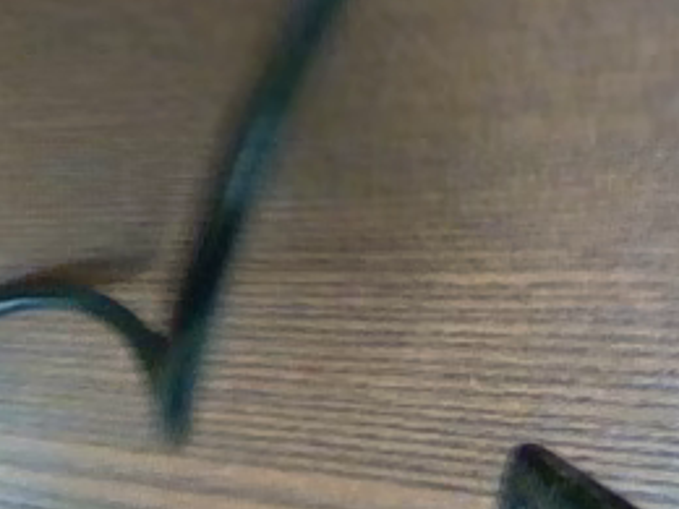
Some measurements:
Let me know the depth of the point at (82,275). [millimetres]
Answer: 169 millimetres.
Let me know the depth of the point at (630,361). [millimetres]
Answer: 148 millimetres.
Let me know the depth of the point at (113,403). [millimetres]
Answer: 171 millimetres.
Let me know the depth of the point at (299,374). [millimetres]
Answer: 161 millimetres.
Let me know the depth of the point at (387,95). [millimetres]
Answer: 150 millimetres.
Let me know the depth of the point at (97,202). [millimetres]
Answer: 166 millimetres.
